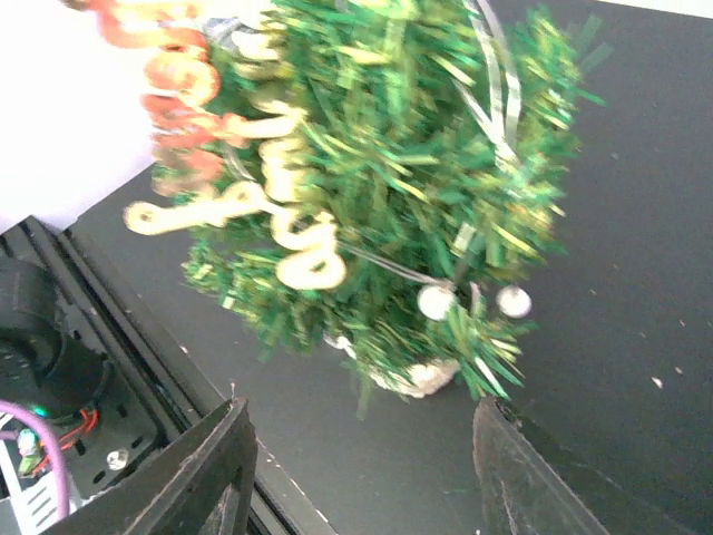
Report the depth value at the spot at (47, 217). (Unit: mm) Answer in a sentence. The depth of the spot at (47, 217) is 588 millimetres.
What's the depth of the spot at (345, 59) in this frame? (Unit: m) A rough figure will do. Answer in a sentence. Measured from the camera, the spot at (345, 59) is 0.14 metres away.
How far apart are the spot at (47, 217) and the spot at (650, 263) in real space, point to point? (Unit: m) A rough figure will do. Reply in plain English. Straight-line distance, the spot at (47, 217) to the spot at (650, 263): 0.70 metres.
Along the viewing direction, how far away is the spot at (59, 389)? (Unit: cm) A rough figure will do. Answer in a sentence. From where the picture was taken, the spot at (59, 389) is about 34 centimetres away.
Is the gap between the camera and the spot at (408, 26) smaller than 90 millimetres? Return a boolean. False
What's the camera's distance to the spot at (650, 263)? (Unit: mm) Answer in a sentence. The distance from the camera to the spot at (650, 263) is 355 millimetres.
